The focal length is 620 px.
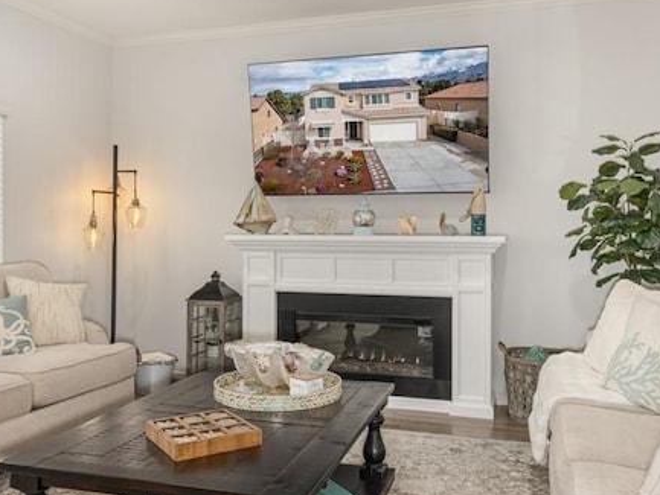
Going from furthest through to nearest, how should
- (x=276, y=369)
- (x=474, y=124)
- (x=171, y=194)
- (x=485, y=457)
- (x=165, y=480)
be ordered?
(x=171, y=194)
(x=474, y=124)
(x=485, y=457)
(x=276, y=369)
(x=165, y=480)

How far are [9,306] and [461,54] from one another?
3020mm

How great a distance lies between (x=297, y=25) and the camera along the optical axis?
14.7ft

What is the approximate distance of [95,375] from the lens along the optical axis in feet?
11.1

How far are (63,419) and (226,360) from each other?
54.7 inches

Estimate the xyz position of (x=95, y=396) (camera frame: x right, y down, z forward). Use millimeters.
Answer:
(-1280, 815, 3430)

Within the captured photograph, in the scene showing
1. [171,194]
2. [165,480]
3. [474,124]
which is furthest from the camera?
[171,194]

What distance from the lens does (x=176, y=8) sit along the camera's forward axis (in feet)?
13.9

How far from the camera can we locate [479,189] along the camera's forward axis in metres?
3.92

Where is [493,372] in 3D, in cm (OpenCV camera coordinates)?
(110, 84, 414)

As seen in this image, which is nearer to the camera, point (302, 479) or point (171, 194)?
point (302, 479)

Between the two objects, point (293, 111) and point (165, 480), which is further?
point (293, 111)

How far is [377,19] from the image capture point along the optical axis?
4306 millimetres

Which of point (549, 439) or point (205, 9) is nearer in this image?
point (549, 439)

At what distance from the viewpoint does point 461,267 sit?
154 inches

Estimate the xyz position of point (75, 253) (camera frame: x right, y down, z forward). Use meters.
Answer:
(-1.89, 0.04, 4.67)

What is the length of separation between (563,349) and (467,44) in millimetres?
2122

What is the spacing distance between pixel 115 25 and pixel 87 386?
272 cm

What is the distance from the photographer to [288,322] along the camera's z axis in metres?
4.32

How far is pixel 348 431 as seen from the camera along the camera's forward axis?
6.96ft

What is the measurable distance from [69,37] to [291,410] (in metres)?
3.58

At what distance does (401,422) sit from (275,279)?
4.28 ft

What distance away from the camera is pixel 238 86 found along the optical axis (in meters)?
4.69
